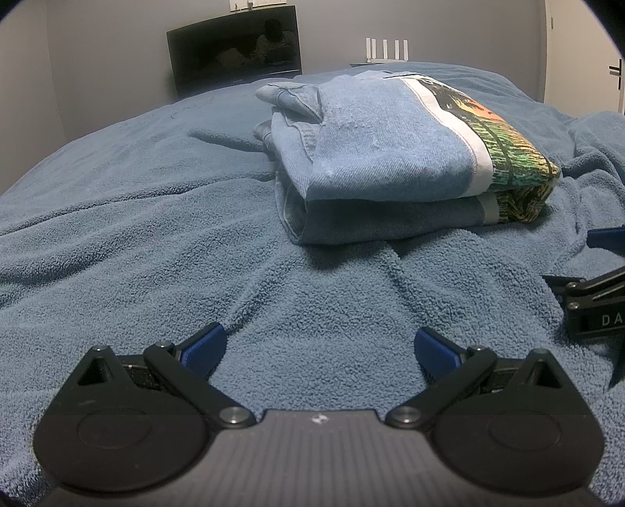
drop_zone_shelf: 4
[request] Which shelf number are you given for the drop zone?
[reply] The drop zone is shelf 4.
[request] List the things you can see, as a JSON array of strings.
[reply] ["blue fuzzy blanket", "folded denim garment with a colourful printed panel", "dark screen", "white door with a dark handle", "grey wall", "white slatted object", "black gripper with blue pads"]
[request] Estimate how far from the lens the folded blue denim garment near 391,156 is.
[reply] 174 mm.
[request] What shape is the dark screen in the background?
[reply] The dark screen is rectangular.
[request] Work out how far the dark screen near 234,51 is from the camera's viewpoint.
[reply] 1341 mm.
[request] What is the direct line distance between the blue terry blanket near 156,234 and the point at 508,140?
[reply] 303 mm.
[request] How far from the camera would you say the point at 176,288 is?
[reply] 170 mm.
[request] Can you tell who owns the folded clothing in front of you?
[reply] No, I can't tell who owns it from this photo.
